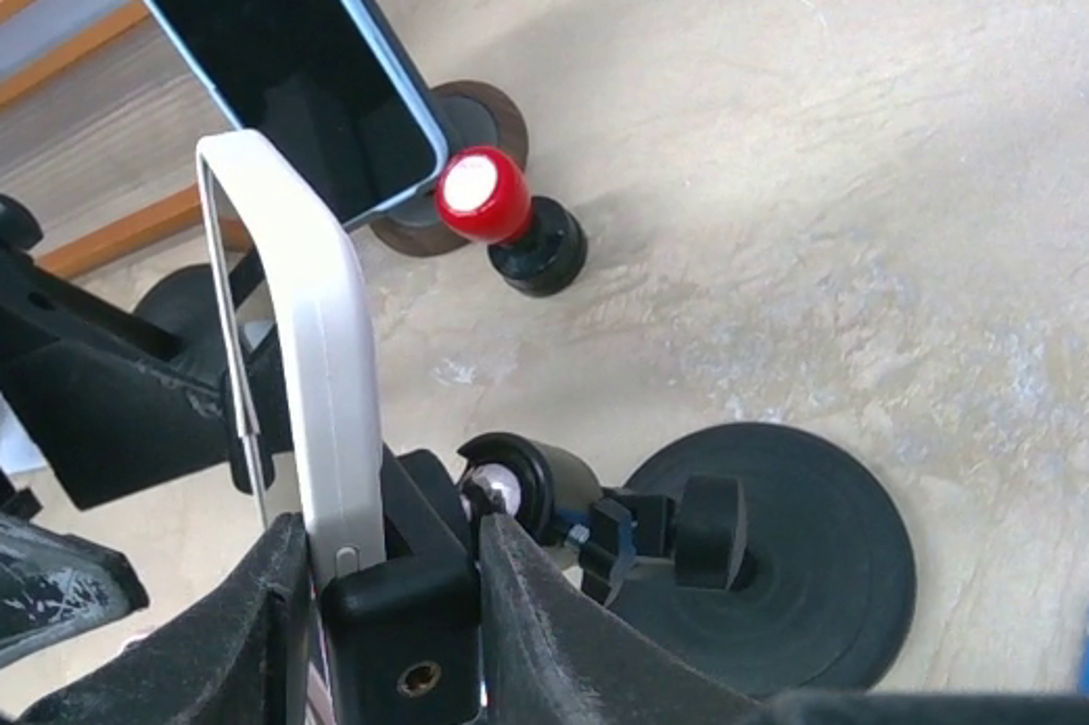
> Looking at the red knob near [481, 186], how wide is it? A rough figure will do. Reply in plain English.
Around 37 mm across.
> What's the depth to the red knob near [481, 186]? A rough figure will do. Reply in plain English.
That's 352 mm.
